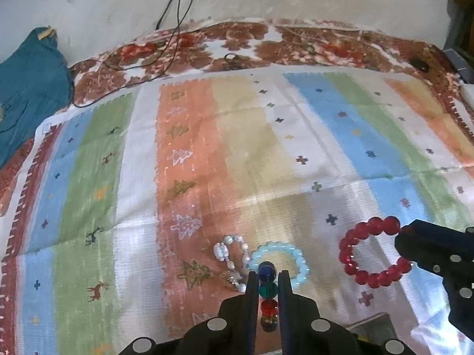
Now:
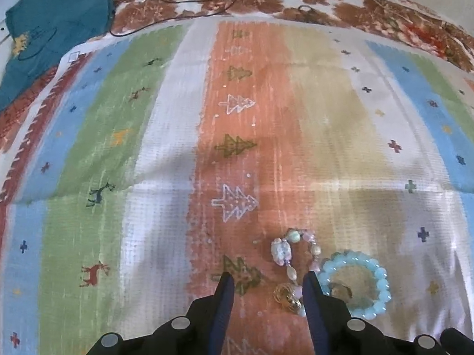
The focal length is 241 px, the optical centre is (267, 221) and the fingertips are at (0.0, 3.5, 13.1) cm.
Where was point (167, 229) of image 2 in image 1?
[144, 250]
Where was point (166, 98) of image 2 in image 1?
[129, 160]
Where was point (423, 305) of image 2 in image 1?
[342, 271]
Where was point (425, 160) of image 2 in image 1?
[331, 164]
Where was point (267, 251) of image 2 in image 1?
[211, 253]
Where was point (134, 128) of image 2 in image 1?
[110, 185]
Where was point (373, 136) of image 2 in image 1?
[283, 157]
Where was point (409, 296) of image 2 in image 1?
[328, 266]
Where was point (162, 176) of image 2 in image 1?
[135, 216]
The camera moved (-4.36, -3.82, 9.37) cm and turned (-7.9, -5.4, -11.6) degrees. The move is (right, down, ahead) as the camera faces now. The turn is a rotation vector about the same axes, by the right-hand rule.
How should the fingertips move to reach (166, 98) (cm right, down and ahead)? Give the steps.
Same point in image 1: (129, 160)
Lens distortion: too large to triangulate
Depth: about 26.2 cm
Right of the camera: about -12.9 cm
Down from the camera: about -15.8 cm
From the fingertips = (right, down, depth) - fingertips = (-12.9, -15.8, 26.2) - (0.0, 3.5, 13.1) = (-12.9, -19.3, 13.1) cm
Would the fingertips close on that exact spot? no
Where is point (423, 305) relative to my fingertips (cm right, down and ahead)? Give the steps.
Same point in image 1: (342, 271)
Lens distortion: too large to triangulate
Depth: about 19.0 cm
Right of the camera: about 15.3 cm
Down from the camera: about 8.2 cm
From the fingertips = (right, down, depth) - fingertips = (15.3, 8.2, 19.0) - (0.0, 3.5, 13.1) = (15.3, 4.7, 5.9) cm
Would the fingertips close on that exact spot? no
